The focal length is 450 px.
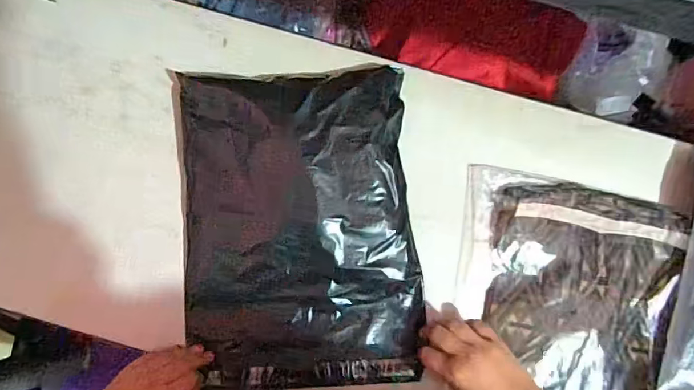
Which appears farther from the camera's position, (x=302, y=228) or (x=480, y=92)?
(x=480, y=92)

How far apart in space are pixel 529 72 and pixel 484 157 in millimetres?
330

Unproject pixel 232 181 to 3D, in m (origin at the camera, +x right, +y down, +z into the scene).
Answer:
(-0.142, -0.016, 0.546)

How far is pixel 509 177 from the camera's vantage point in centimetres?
59.7

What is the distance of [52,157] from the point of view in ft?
1.862

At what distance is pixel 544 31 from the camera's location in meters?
0.898

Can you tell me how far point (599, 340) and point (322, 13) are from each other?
81.3cm

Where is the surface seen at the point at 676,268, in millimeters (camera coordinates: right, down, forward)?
(394, 92, 590)

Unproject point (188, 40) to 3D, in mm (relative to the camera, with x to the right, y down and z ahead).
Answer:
(-222, -212, 628)

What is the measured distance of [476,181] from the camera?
601 mm

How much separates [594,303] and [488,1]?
573 millimetres

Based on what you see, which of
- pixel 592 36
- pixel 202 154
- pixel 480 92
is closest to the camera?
pixel 202 154

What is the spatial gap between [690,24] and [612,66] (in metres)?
0.133

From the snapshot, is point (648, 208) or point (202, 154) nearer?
point (202, 154)

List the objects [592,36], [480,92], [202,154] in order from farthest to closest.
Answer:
[592,36] > [480,92] > [202,154]

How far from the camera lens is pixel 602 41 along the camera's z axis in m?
1.023

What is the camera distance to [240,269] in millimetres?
548

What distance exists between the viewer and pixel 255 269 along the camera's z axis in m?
0.550

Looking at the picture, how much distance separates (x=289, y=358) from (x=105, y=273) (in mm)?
271

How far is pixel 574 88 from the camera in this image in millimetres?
1079

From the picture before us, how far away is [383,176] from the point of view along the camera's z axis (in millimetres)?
557

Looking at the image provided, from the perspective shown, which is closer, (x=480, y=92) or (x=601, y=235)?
(x=601, y=235)

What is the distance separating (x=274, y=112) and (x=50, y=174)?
1.032 feet
